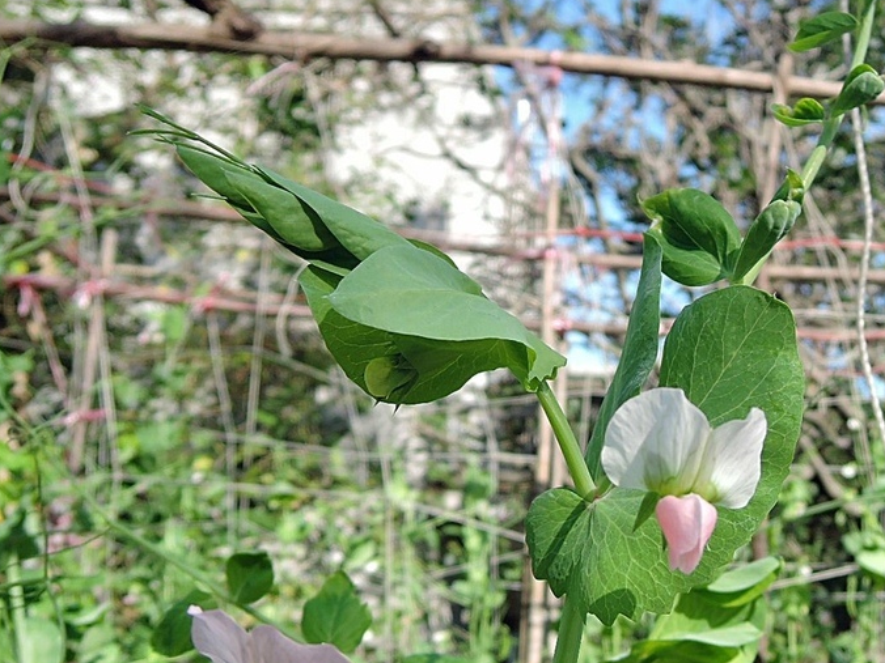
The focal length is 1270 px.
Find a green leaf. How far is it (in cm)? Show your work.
Location: (724, 386)
Opposite edges: (584, 606), (788, 309)
Apparent size = sqrt((788 - 584)**2 + (606 - 309)**2) = 360 px
Physical size ~ 6.8 cm
Distance from the camera = focal length * physical size / apparent size = 1270 * 6.8 / 360 = 24.0 cm
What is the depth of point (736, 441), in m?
0.22
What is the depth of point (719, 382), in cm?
24.1
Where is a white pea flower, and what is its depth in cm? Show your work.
Location: (684, 466)
Opposite edges: (630, 399), (731, 508)
Apparent size = sqrt((731 - 630)**2 + (508 - 399)**2) = 149 px
Physical size ~ 2.6 cm
Distance from the camera = focal length * physical size / apparent size = 1270 * 2.6 / 149 = 22.2 cm
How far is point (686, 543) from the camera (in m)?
0.22
